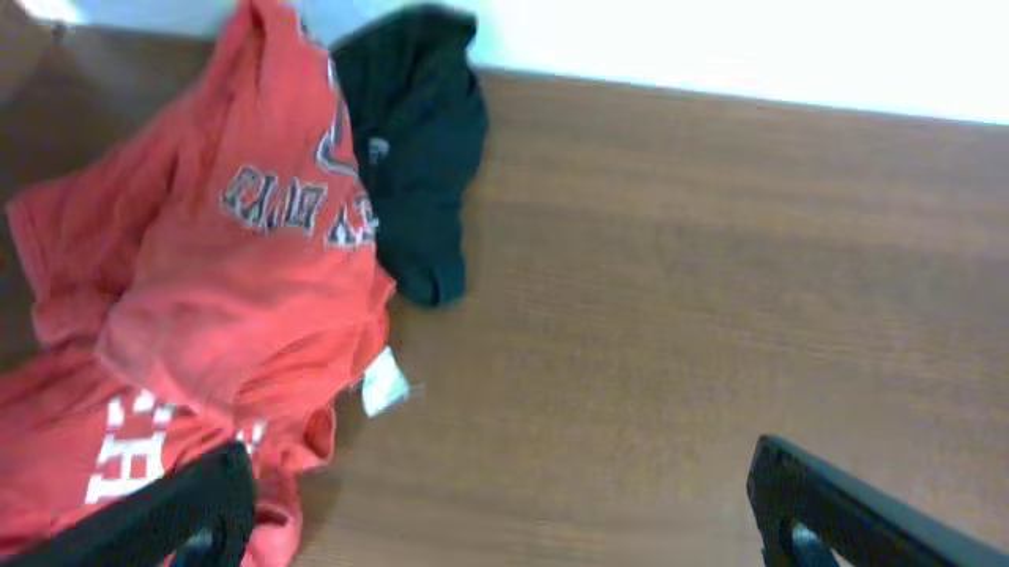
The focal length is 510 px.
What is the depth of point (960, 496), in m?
0.335
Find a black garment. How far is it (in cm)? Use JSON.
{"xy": [407, 79], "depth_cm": 42.4}
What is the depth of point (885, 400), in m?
0.361
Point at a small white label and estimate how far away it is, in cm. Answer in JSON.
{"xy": [387, 386], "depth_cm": 36.6}
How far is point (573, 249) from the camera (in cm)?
41.2
